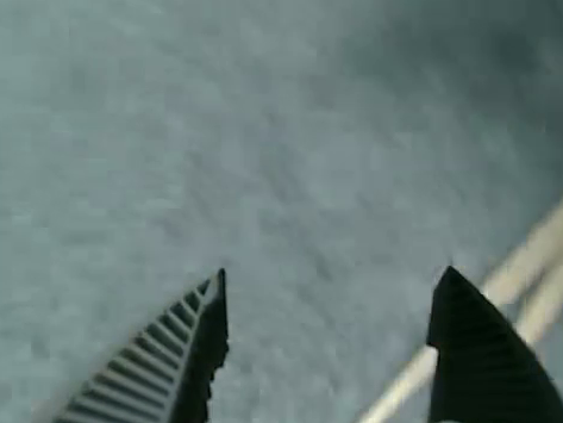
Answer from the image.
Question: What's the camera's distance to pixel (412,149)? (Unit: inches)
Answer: 9

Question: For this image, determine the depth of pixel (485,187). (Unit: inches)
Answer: 9

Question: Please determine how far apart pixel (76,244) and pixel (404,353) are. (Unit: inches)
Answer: 7

